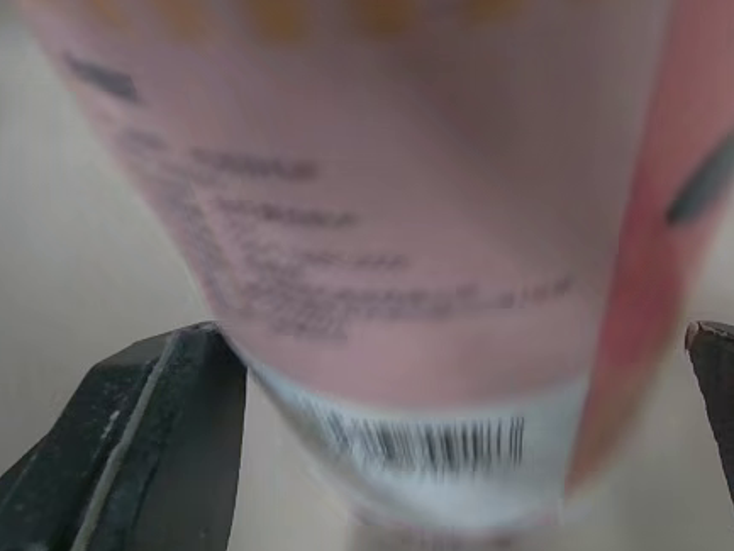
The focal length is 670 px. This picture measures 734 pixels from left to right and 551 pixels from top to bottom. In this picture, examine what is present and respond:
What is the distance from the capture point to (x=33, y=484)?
60 mm

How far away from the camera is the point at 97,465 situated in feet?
0.202

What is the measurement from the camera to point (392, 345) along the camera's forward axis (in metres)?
0.063

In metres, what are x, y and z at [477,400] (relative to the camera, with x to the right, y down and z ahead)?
(0.012, 0.013, 0.070)

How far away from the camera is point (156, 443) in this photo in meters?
0.065

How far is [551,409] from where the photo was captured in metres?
0.078

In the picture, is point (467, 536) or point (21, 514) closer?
point (21, 514)

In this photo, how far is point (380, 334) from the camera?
2.47 inches

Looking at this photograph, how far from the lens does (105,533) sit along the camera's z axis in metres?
0.057

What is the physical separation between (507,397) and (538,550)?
0.120 feet

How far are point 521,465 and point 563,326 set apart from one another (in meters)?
0.024

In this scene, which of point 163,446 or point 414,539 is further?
point 414,539

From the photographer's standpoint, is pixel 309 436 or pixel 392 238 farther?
pixel 309 436

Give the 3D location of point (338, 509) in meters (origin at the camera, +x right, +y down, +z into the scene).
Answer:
(-0.004, 0.037, 0.104)

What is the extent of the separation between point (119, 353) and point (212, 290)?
0.55 inches

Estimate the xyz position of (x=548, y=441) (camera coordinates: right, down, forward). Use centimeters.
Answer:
(2.3, 2.1, 8.4)

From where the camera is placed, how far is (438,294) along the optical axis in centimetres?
5.9

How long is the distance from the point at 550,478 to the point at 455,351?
0.126 feet

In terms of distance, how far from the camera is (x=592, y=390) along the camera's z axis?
8.3 centimetres

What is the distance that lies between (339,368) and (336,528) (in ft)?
0.147
